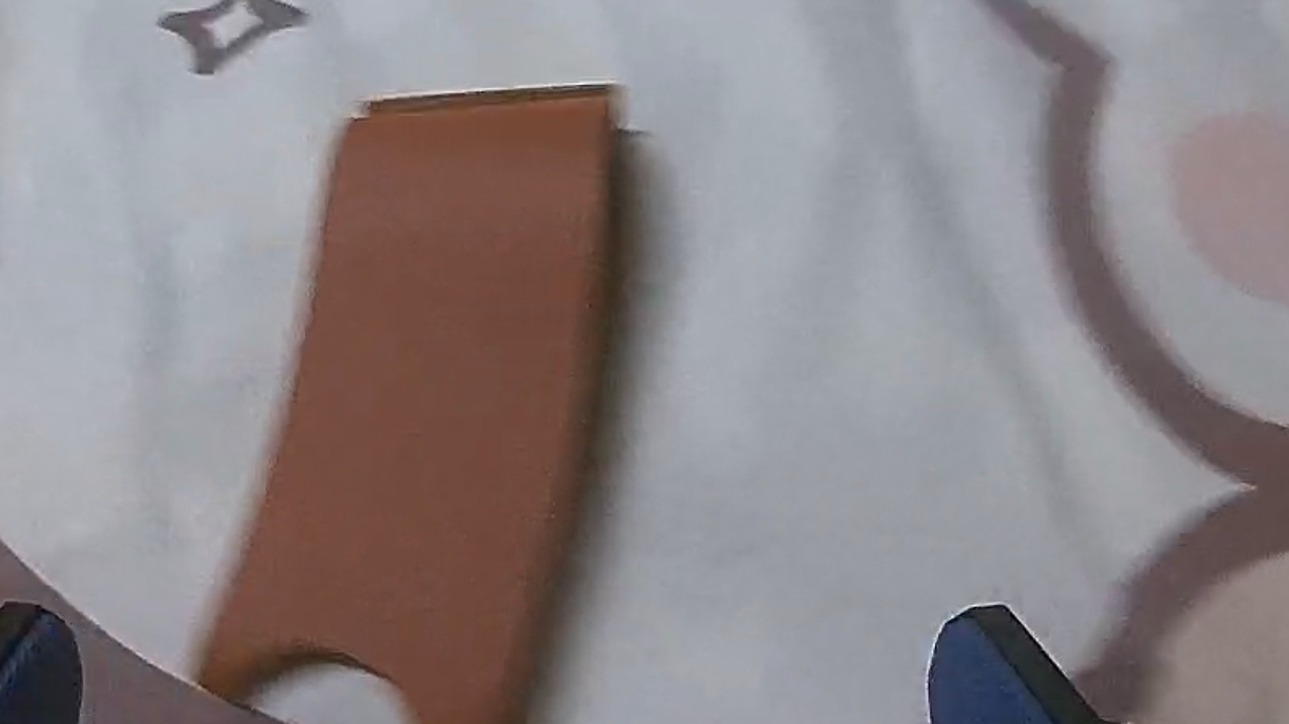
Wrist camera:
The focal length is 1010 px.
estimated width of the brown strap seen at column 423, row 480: 4.6 cm
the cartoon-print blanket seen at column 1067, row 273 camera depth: 14.8 cm
